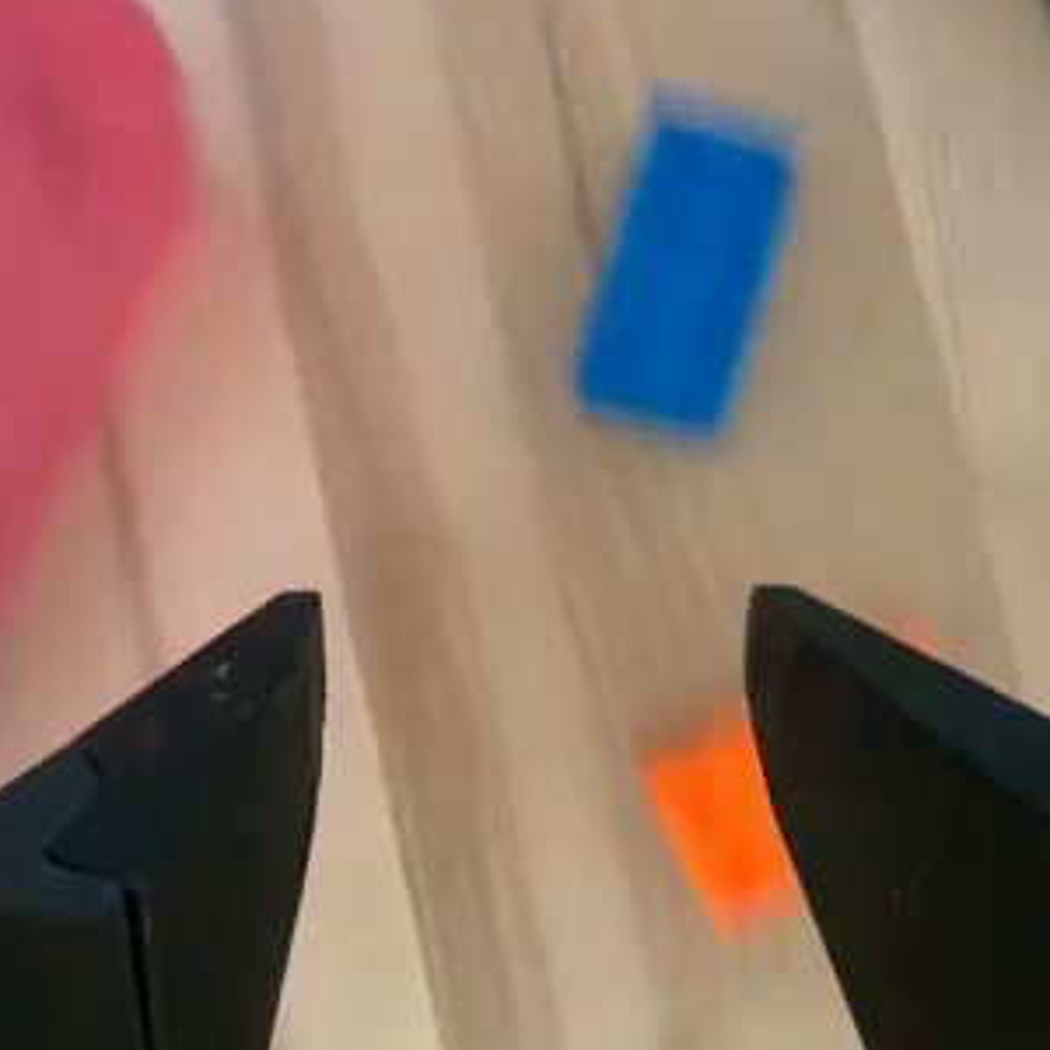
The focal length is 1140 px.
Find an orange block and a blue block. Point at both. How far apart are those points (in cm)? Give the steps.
Orange block: at (722, 824), depth ≈ 22.9 cm
Blue block: at (691, 271), depth ≈ 23.4 cm
Offset across the image ≈ 11.3 cm
Depth offset = 23.4 − 22.9 = 0.5 cm
Distance = √(offset across the image² + depth offset²) = √(11.3² + 0.5²) = 11.3 cm
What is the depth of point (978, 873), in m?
0.067
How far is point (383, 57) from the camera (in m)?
0.262
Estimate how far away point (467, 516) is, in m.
0.252
